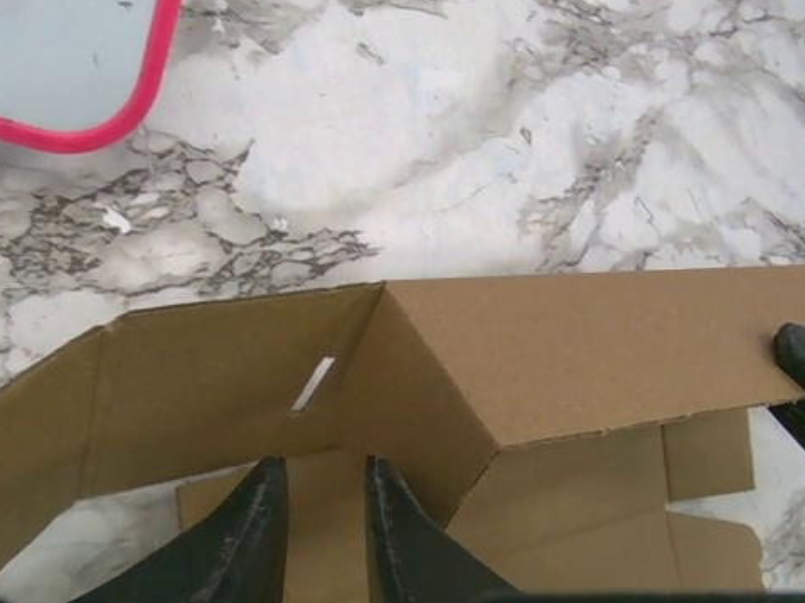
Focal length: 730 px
1. Looking at the image, is the cardboard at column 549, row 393 situated on the gripper's left or right?
Right.
2. How far back from the lens is the cardboard? Measure in centimeters. Round it.
14cm.
